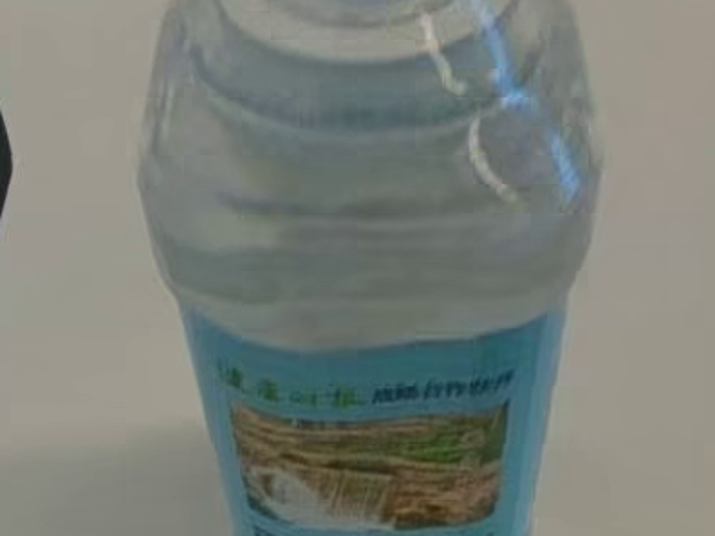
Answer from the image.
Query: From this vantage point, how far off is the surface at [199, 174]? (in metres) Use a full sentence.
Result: The surface at [199, 174] lies at roughly 0.143 metres from the camera.
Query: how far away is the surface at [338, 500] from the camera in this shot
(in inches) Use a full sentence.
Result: Looking through the camera, the surface at [338, 500] is about 7.2 inches away.
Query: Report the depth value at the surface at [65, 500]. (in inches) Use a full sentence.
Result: The estimated depth of the surface at [65, 500] from the camera is 10.2 inches.
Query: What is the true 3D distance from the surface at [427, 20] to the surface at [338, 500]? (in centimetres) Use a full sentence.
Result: Between the surface at [427, 20] and the surface at [338, 500], the distance is 8.5 centimetres.
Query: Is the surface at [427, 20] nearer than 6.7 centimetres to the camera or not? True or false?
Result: False.
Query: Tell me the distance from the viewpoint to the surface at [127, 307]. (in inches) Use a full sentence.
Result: The estimated depth of the surface at [127, 307] from the camera is 11.5 inches.
